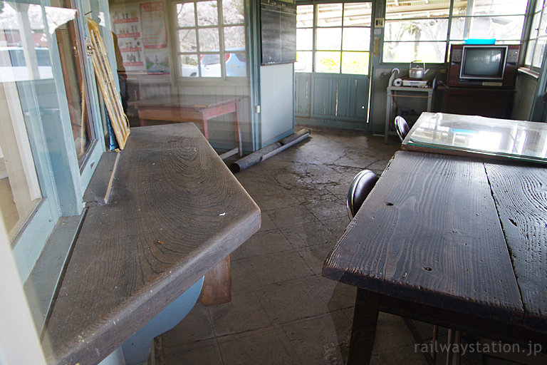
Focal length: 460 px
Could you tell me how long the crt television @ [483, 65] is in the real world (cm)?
64.7 centimetres.
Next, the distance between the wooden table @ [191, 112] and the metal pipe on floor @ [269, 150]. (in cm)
91.4 centimetres.
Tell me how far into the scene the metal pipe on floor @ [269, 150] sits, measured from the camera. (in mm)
4345 millimetres.
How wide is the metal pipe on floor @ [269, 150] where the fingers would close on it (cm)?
10.2 centimetres.
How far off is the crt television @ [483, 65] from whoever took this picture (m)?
4.348 metres.
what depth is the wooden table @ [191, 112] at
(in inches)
147.1 inches.
